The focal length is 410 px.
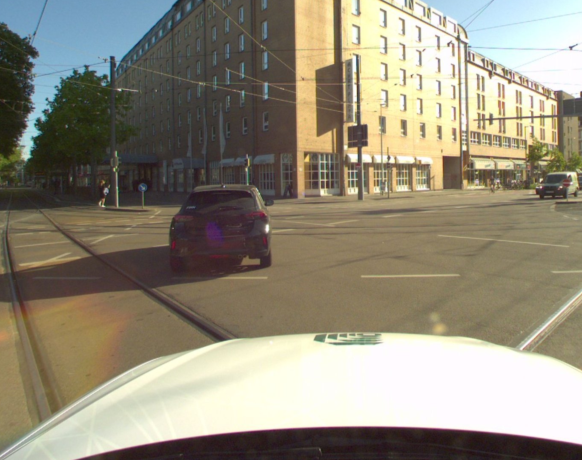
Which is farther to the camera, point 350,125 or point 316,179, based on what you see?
point 316,179

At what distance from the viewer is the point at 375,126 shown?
3982 centimetres

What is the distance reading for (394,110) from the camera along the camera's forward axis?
41.5m

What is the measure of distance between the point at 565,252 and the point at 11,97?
51202 millimetres

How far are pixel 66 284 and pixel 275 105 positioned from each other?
31.0 metres

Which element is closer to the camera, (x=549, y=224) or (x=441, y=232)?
(x=441, y=232)

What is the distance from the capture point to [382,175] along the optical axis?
38.4 m

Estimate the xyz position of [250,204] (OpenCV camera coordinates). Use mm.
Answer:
(-638, -433, 6975)

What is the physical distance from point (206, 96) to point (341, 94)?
18.9 m

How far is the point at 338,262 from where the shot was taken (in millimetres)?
7654

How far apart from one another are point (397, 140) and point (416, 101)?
19.7 ft

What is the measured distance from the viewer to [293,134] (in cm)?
3389

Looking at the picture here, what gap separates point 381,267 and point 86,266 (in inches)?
222

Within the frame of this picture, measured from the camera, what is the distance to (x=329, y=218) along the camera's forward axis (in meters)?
16.3

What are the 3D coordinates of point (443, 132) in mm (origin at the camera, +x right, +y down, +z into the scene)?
(19062, -11844, 48414)

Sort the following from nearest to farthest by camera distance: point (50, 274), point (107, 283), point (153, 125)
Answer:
point (107, 283), point (50, 274), point (153, 125)

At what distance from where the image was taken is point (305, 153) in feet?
117

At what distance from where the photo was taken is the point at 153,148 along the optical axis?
67705mm

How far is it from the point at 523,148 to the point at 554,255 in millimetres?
70006

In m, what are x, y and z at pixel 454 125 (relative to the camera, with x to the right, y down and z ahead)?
(21.29, -13.23, 50.14)

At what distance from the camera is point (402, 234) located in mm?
10738

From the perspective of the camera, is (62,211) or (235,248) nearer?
(235,248)

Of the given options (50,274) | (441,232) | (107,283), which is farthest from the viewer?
(441,232)
